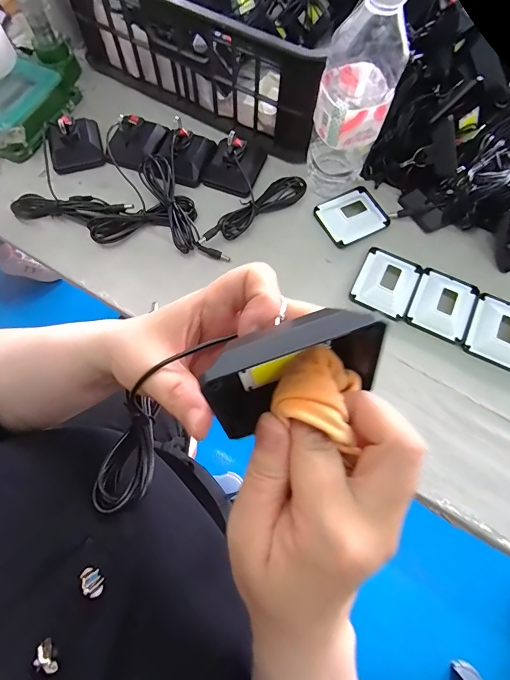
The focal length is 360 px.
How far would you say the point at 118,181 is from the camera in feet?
1.555

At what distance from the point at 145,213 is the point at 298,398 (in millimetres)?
379

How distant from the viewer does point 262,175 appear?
1.595ft

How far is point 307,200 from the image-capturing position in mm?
470

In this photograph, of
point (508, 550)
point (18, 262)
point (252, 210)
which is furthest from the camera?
point (18, 262)

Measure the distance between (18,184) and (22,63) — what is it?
183 millimetres

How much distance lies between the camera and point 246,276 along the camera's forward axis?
0.176 meters

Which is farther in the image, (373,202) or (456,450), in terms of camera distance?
(373,202)

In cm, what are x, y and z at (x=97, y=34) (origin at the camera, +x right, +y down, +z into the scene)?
(-22.4, -43.4, 49.7)

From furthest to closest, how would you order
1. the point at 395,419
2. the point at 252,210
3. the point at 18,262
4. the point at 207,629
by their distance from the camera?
the point at 18,262
the point at 252,210
the point at 207,629
the point at 395,419

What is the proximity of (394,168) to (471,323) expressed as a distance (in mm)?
222

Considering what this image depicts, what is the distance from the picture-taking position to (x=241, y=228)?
44.4 centimetres

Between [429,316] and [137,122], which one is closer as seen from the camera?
[429,316]

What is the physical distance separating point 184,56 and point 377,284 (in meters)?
0.382

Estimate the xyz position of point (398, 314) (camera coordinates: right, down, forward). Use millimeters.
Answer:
(165, -30, 418)

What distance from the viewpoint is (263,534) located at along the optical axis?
0.492 feet

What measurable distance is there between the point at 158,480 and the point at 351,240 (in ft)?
1.135

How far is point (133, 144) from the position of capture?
1.527 feet

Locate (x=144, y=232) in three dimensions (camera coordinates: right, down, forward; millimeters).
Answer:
(-138, -135, 443)

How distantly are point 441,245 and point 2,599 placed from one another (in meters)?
0.517

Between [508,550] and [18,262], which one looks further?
[18,262]

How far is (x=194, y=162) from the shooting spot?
465 mm

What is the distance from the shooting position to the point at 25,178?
0.462 m
